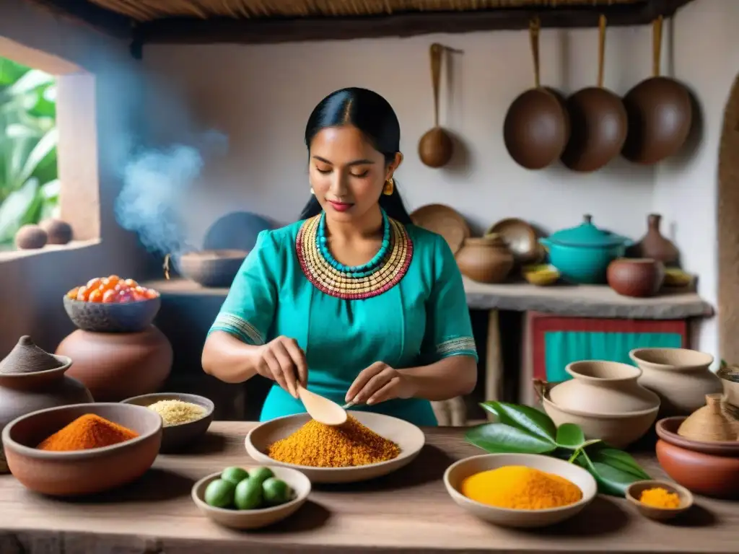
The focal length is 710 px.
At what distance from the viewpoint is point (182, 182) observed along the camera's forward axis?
3.68 meters

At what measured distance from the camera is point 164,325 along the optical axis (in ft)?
10.9

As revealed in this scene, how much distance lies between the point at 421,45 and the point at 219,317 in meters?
2.36

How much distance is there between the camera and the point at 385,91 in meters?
3.61

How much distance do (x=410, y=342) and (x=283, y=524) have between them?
741mm

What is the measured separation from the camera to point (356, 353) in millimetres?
1729

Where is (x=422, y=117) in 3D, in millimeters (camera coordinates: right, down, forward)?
(269, -811, 3592)

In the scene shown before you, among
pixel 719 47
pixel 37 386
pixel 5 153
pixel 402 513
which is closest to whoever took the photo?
pixel 402 513

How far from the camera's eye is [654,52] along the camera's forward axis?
10.8 ft

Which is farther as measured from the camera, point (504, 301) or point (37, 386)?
point (504, 301)

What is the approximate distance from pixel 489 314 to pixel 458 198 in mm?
718

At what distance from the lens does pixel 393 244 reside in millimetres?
1728

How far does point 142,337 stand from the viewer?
269 centimetres

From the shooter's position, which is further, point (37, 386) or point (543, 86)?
point (543, 86)

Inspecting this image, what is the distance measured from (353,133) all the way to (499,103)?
7.32ft

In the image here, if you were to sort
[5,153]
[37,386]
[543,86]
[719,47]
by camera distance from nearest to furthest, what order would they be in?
[37,386] < [719,47] < [543,86] < [5,153]

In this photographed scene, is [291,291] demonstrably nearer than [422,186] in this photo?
Yes

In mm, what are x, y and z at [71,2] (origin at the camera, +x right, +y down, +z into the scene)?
(-1235, -1139, 2936)

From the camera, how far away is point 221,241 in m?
3.66

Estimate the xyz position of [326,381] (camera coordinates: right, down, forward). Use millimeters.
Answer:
(-106, 257, 1741)

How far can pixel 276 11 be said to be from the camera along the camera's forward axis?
11.3 feet

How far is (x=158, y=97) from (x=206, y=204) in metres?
0.62

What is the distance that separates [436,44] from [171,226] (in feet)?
5.37
